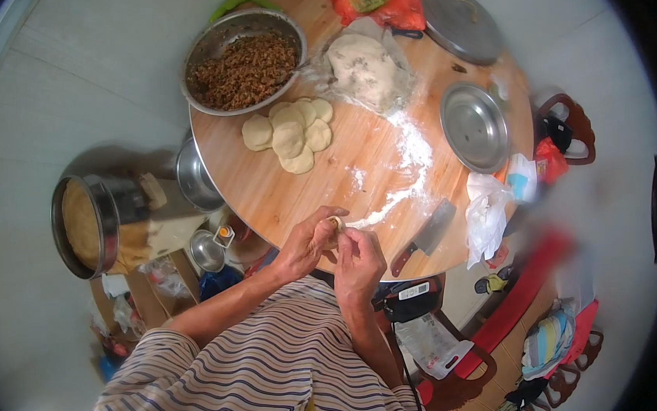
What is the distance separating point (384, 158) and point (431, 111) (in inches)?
9.33

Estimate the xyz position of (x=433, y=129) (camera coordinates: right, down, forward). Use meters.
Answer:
(0.337, -0.237, 0.676)

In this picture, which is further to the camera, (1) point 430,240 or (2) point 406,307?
(2) point 406,307

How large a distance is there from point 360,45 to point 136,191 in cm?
97.3

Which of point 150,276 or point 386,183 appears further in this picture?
point 150,276

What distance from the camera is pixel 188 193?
1039mm

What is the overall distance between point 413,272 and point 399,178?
0.942ft

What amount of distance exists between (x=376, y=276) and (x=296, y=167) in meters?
0.412

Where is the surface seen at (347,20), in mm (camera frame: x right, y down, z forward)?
(81, -630, 635)

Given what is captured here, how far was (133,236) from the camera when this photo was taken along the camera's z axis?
0.641 m

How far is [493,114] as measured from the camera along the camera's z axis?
0.641 meters

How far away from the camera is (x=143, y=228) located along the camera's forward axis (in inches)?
27.14

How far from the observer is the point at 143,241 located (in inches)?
27.46

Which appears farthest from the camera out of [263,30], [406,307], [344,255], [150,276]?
[150,276]

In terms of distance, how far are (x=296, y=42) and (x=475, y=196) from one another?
72.4 centimetres

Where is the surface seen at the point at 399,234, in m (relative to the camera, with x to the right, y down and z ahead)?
(0.213, 0.086, 0.686)

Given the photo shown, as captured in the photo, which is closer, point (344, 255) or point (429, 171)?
point (344, 255)

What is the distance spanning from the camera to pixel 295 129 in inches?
24.67

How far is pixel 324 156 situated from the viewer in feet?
2.186

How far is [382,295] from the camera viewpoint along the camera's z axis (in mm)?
1003

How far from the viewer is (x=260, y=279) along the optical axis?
35.0 cm

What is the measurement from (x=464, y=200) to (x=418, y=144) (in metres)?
0.241

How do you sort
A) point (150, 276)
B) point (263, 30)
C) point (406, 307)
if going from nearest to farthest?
point (263, 30), point (406, 307), point (150, 276)
